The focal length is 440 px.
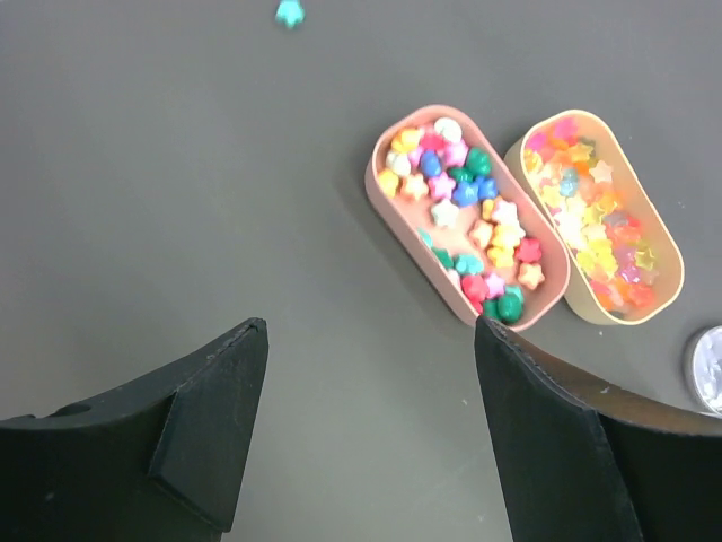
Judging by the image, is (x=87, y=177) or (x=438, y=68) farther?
(x=438, y=68)

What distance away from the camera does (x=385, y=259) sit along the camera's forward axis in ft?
1.22

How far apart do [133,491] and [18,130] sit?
1.222 ft

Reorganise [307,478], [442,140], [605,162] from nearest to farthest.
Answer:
[307,478] → [442,140] → [605,162]

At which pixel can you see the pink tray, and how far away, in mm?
(397, 229), 360 mm

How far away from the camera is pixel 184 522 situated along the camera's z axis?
0.09 meters

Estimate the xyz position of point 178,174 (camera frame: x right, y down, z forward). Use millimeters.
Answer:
(-149, -77, 348)

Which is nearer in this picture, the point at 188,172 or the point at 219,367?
the point at 219,367

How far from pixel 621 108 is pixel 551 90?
0.08 metres

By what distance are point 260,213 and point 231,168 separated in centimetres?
4.4

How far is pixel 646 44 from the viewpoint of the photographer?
1.545 ft

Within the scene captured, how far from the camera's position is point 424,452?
0.35m

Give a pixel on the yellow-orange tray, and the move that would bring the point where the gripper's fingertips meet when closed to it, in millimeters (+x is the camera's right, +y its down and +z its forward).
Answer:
(662, 296), offset (262, 3, 238)

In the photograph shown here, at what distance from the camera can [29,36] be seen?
1.116 feet

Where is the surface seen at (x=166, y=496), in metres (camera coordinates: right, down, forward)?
(-0.036, 0.040, 0.078)

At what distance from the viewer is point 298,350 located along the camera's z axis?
0.35 meters

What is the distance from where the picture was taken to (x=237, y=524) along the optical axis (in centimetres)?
31.8

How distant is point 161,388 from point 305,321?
26.6cm

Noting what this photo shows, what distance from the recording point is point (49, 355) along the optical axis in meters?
0.31
